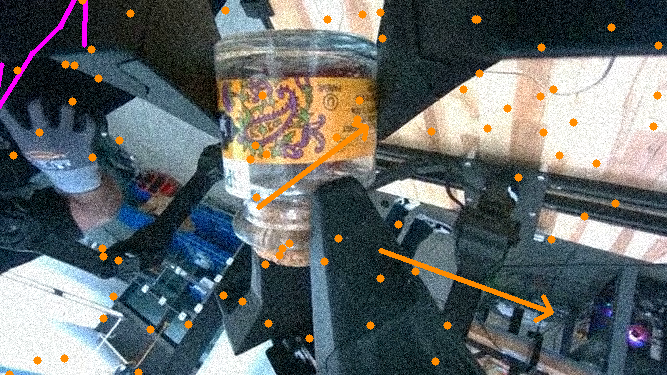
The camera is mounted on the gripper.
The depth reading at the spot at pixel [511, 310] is 2.8 m.
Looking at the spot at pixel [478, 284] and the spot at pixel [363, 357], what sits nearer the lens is the spot at pixel [363, 357].
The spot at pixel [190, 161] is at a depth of 4.1 m.
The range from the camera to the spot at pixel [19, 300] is 3.9 m.
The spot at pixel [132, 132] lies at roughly 4.3 m from the camera.
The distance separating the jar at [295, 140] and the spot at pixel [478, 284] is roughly 0.5 m.
